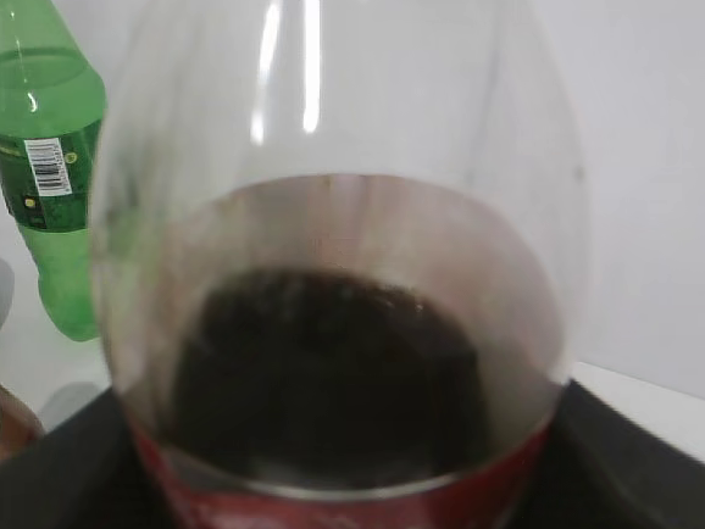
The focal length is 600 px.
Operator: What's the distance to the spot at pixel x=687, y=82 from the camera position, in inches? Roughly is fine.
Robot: 11 in from the camera.
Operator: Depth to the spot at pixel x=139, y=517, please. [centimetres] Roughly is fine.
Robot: Maybe 8 cm.
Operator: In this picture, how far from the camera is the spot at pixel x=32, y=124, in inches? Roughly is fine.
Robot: Maybe 11 in.
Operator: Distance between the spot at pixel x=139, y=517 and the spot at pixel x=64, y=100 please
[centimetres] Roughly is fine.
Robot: Estimated: 25 cm.
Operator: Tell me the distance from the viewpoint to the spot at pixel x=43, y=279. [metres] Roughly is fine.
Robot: Around 0.35 m.
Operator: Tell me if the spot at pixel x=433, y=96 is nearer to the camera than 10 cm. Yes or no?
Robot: no
